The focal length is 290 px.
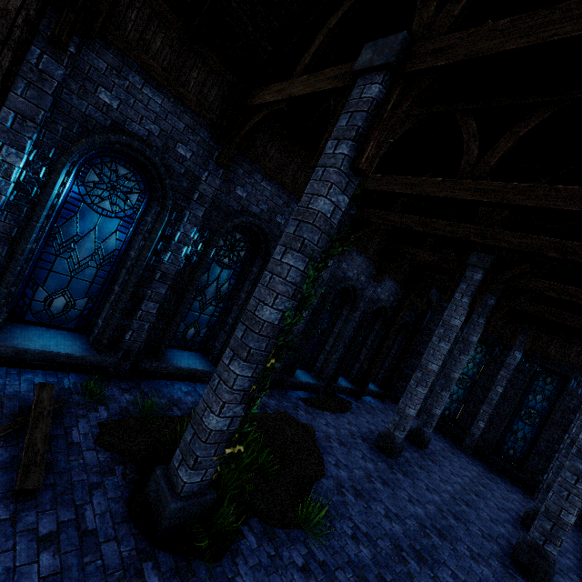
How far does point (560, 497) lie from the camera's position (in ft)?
22.6

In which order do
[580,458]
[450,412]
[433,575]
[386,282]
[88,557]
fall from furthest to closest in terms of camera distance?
1. [450,412]
2. [386,282]
3. [580,458]
4. [433,575]
5. [88,557]

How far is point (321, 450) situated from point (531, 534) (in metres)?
5.32

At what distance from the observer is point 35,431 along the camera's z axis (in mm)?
4164

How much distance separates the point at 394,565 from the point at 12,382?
742cm

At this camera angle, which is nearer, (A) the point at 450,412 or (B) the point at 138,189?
(B) the point at 138,189

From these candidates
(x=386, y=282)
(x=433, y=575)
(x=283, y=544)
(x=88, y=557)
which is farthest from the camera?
(x=386, y=282)

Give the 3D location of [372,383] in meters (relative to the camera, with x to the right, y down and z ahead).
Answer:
(4.53, 5.13, 16.19)

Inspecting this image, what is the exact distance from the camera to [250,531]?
444 cm

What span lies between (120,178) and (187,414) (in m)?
5.18

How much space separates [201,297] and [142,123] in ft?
13.5

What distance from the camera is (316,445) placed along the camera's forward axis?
7.97 meters

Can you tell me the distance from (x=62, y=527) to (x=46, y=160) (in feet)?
17.1

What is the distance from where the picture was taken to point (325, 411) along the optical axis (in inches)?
421

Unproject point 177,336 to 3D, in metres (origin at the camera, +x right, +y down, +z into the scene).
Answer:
(-3.02, 1.20, 7.75)

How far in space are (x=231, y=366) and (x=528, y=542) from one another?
8.86m

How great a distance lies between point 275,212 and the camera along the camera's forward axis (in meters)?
7.94

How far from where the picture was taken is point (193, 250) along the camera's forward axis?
22.4 feet

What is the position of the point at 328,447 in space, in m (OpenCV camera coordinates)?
(1.06, 4.40, 8.16)

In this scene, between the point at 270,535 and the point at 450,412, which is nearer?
the point at 270,535

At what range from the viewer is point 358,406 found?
13211 millimetres

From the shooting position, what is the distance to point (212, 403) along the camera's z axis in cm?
388

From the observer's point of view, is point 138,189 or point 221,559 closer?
point 221,559
